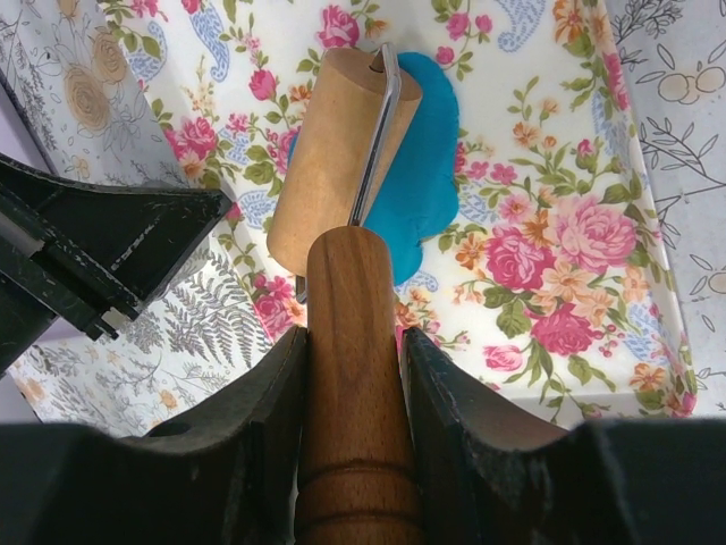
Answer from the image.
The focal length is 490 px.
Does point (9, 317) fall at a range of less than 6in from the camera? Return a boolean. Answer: False
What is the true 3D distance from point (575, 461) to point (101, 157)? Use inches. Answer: About 14.0in.
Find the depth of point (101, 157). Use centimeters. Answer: About 32.6cm.
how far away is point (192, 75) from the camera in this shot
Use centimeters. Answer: About 26.1cm.
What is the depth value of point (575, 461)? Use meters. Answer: About 0.039m.
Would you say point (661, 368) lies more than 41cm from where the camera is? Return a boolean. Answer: False
